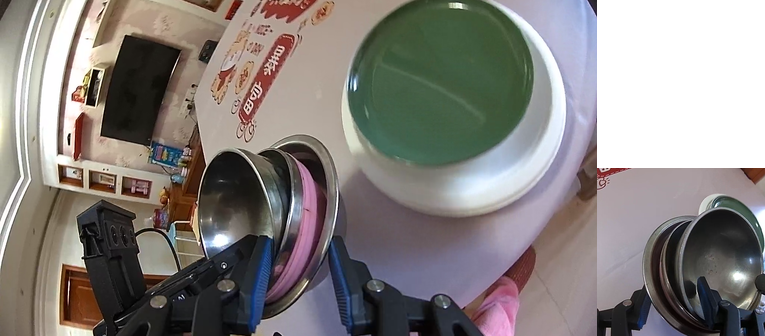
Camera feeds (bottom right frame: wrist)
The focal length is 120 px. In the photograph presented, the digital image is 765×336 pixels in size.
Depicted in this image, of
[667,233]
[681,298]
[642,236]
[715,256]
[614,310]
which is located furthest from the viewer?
[642,236]

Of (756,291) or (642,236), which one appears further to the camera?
(642,236)

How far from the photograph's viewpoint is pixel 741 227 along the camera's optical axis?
13.0 cm

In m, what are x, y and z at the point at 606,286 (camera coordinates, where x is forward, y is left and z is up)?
(0.163, 0.119, -0.057)

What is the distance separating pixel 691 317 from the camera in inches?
3.55

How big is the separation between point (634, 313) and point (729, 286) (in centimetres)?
11.2

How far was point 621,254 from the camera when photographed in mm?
186

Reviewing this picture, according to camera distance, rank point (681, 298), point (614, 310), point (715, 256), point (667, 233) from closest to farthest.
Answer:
point (614, 310) < point (681, 298) < point (667, 233) < point (715, 256)

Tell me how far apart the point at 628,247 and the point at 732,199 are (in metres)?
0.285

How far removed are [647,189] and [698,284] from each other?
23.3cm

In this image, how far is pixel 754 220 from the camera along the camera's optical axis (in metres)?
0.293

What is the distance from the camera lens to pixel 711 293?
89 mm

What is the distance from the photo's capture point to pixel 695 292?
11.8 cm

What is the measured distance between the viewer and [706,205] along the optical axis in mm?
262

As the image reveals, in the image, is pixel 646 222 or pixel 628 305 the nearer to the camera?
pixel 628 305

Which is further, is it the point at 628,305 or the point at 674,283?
the point at 674,283

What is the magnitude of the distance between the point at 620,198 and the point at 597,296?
19.5 cm

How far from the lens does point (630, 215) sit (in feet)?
0.689

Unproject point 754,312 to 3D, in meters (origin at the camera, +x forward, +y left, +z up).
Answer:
(0.065, -0.051, -0.042)

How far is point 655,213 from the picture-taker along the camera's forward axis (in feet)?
0.757

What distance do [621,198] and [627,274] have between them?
156 mm

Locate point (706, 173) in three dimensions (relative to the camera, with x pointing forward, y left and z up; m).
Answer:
(0.343, -0.089, 0.264)

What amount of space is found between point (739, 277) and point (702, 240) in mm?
67
